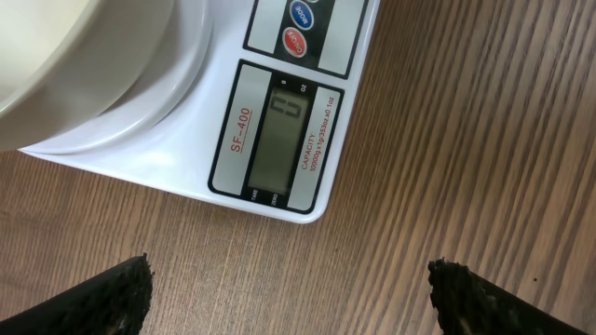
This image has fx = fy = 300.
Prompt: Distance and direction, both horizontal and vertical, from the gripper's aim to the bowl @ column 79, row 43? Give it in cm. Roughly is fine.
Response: left 5, up 7

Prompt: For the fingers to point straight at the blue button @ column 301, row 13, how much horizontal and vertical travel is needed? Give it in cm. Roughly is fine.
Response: right 0, up 8

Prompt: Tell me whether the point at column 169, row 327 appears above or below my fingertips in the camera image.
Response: below

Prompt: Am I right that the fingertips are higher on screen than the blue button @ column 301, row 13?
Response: no

